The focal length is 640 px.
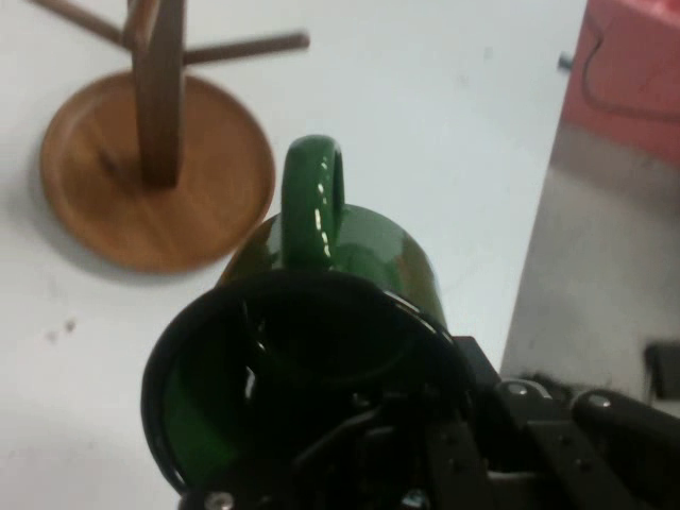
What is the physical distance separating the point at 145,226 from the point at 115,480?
15.8 centimetres

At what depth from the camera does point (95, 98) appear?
0.442 meters

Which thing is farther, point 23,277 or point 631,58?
point 631,58

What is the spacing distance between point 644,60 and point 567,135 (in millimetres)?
245

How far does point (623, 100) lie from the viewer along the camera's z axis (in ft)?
4.094

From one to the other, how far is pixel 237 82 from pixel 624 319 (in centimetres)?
100.3

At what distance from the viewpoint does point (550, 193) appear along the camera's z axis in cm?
130.1

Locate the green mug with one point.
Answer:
[307, 351]

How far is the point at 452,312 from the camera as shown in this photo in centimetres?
47.3

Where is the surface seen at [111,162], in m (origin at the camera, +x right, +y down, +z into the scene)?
(-0.154, -0.062, 0.434)

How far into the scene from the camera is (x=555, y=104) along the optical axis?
0.569 metres

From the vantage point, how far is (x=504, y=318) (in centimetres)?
48.2

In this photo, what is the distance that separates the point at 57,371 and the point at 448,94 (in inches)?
14.41

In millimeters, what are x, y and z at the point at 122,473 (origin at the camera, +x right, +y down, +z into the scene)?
(-128, 129, 380)

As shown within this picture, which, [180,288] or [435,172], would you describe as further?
[435,172]

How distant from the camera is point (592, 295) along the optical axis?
124.0 centimetres

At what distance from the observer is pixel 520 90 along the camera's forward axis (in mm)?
565

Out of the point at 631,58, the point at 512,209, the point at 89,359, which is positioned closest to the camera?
the point at 89,359
